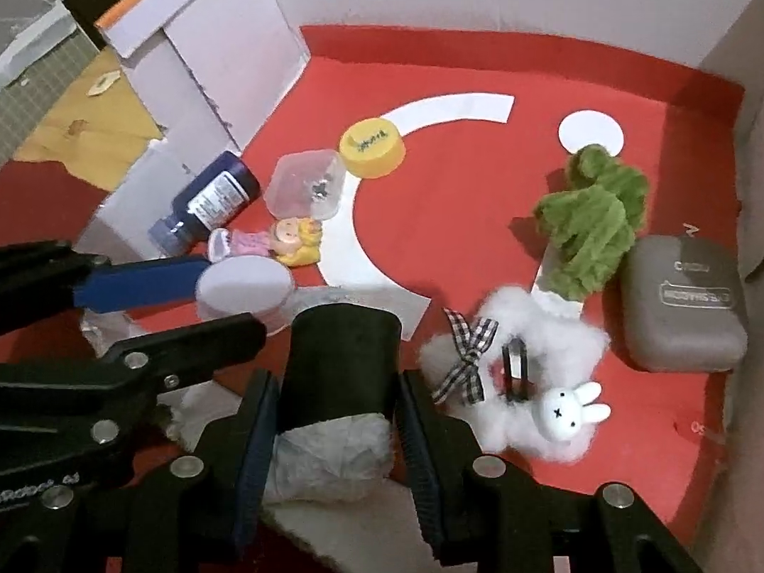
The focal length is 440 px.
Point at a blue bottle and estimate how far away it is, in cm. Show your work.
Pixel: (224, 188)
Edges: (157, 247), (248, 168)
Size in the image = sqrt((248 - 157)^2 + (247 - 168)^2) = 121 px
True size: about 5.7 cm
Depth = focal length * true size / size in the image = 440 * 5.7 / 121 = 20.7 cm
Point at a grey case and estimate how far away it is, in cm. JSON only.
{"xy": [682, 294], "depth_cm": 10.7}
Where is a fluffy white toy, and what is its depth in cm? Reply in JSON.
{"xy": [564, 348], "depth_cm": 12.1}
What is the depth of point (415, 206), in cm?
18.6
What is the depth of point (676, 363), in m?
0.103
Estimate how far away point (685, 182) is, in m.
0.141
